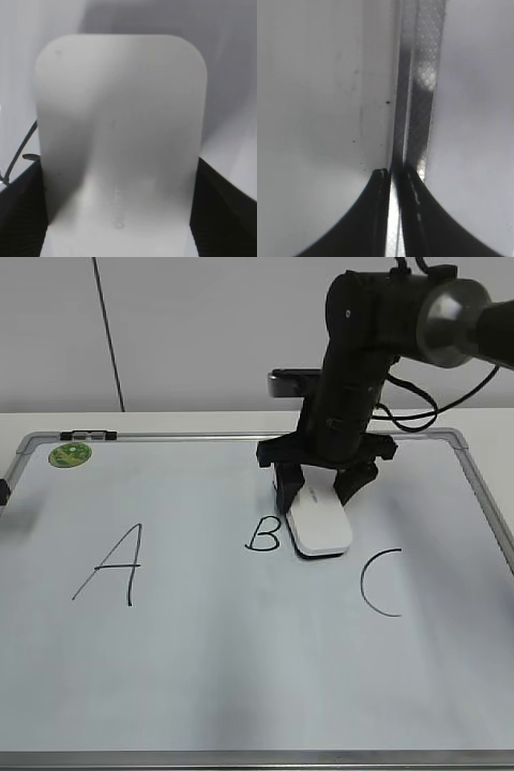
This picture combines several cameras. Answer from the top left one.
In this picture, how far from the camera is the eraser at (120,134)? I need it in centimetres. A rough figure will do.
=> about 10 cm
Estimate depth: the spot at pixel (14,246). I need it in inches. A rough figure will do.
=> about 3 in
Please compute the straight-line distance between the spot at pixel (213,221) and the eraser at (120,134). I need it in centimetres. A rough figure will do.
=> about 4 cm
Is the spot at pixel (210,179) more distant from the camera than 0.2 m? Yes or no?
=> no
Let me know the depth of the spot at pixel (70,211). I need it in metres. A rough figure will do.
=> about 0.11 m
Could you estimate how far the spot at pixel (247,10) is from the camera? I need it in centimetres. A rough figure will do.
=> about 13 cm
